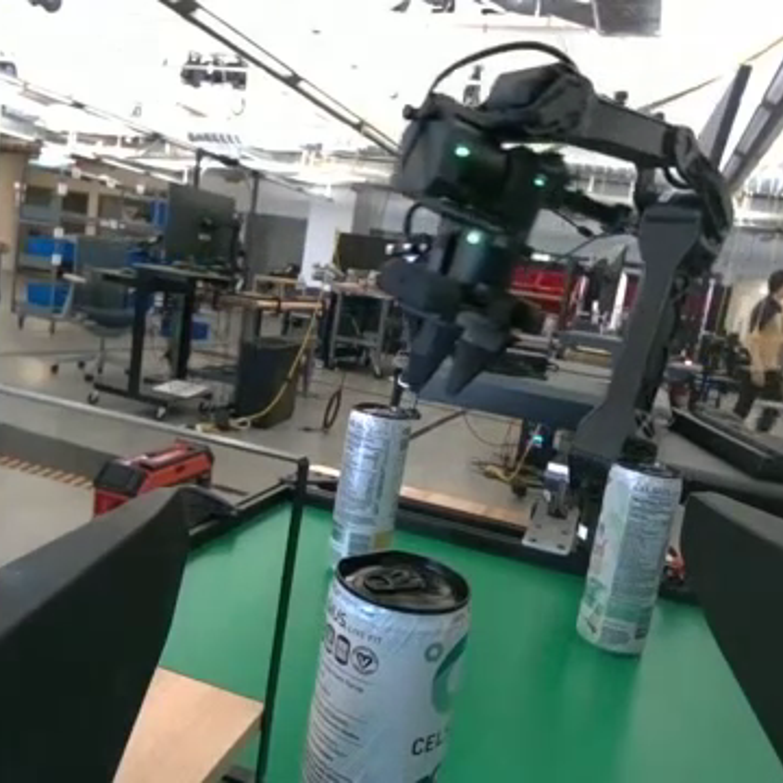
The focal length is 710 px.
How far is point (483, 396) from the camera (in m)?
1.160
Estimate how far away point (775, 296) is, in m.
4.583
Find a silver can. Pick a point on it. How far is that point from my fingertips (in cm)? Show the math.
Where the fingertips would meet: at (438, 522), depth ≈ 11.0 cm
Silver can: at (399, 597), depth ≈ 26.4 cm
Ahead = object depth − fingertip depth = 26.4 − 11.0 = 15.4 cm
Right of the fingertips ≈ 0.0 cm
Down from the fingertips ≈ 5.5 cm
Straight-line distance = √(ahead² + right² + down²) = √(15.4² + 0.0² + 5.5²) = 16.4 cm
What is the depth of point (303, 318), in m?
5.182
